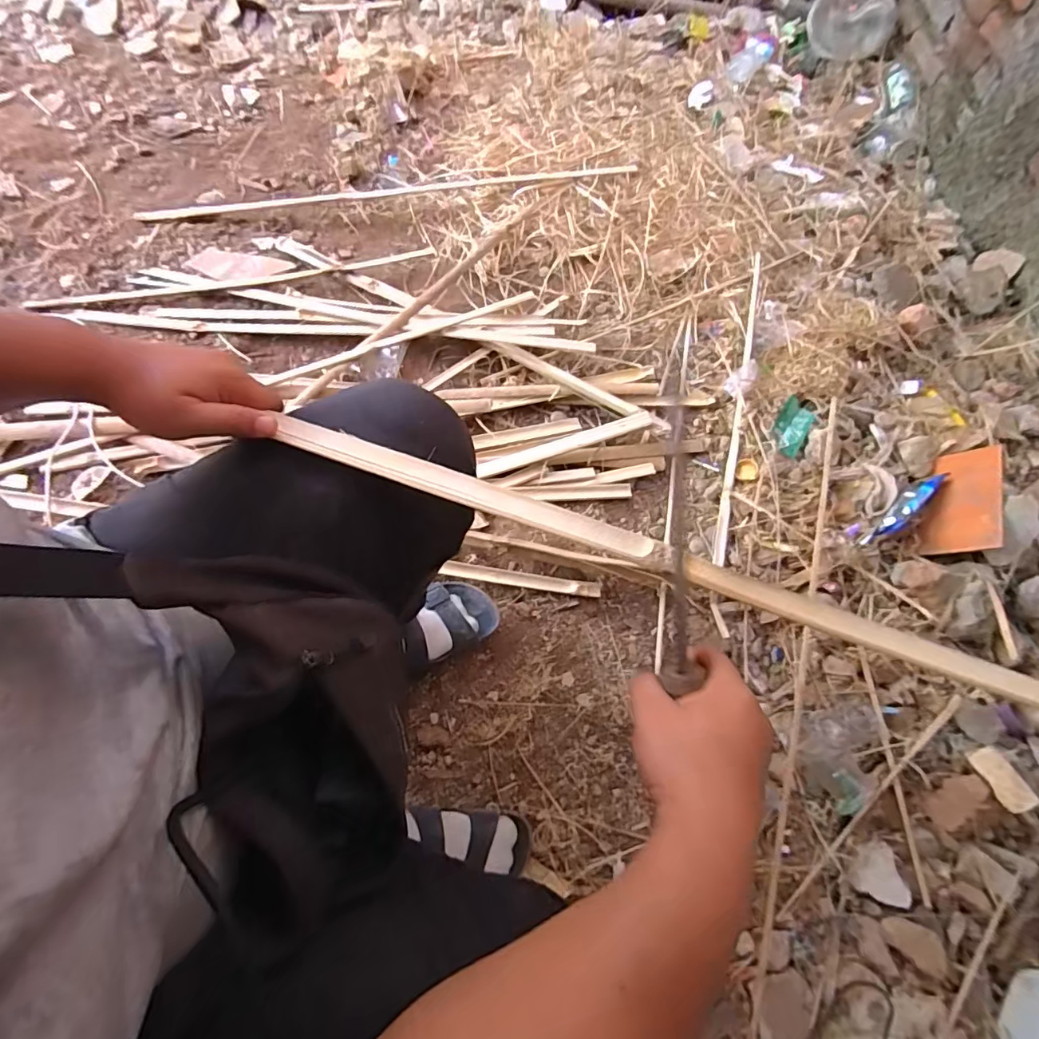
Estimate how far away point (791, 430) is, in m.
0.910
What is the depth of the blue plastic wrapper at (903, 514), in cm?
83.3
